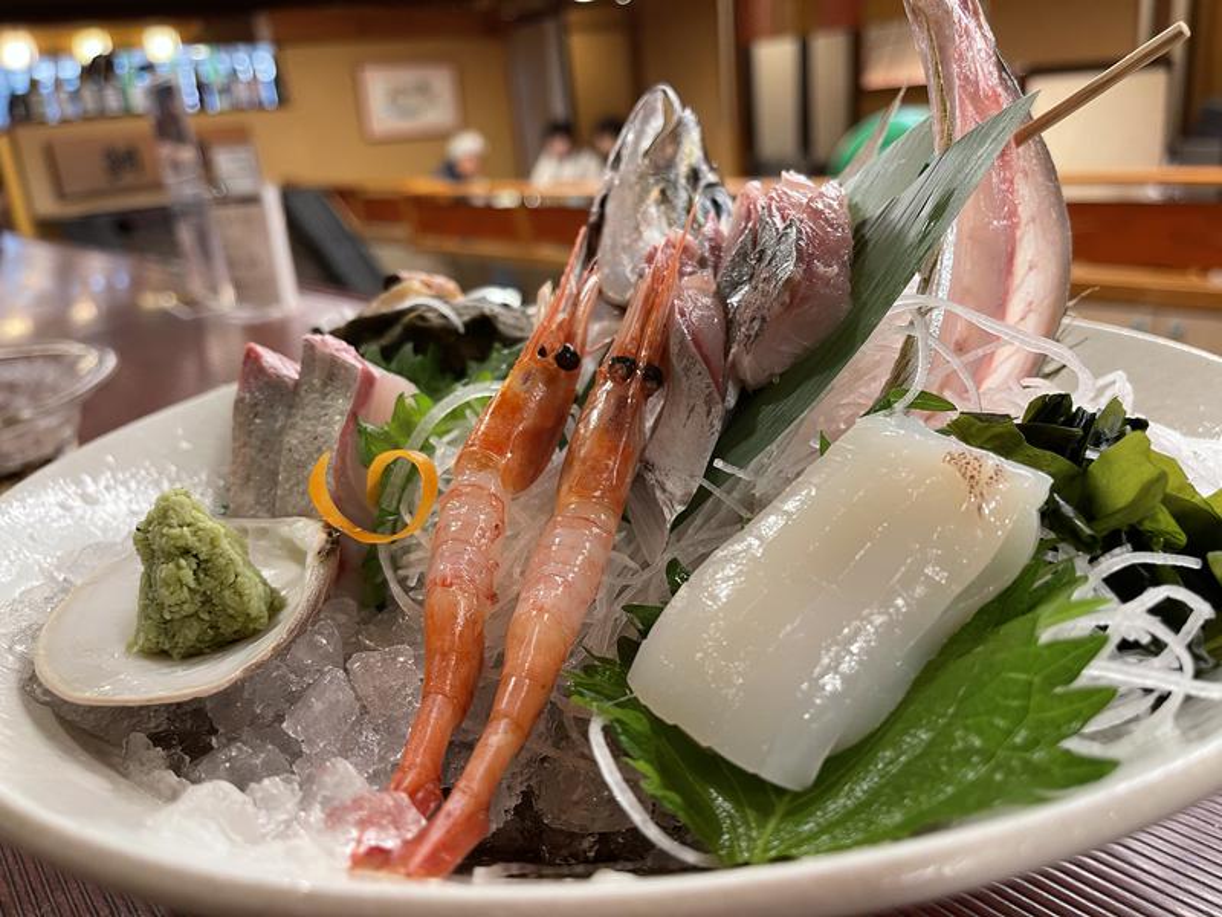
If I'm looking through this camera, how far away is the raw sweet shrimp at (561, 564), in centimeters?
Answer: The camera is 24.9cm from the raw sweet shrimp at (561, 564).
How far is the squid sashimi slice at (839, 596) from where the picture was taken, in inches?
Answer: Roughly 8.6in.
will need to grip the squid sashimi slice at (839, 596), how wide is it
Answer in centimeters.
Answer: About 3.6cm, judging by the image.
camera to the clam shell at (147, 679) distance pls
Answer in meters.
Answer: Somewhere near 0.245m.
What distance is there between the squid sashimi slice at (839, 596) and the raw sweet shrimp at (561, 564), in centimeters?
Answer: roughly 5.4cm
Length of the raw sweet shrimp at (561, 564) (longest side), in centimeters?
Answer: I'd put the raw sweet shrimp at (561, 564) at 12.4cm.
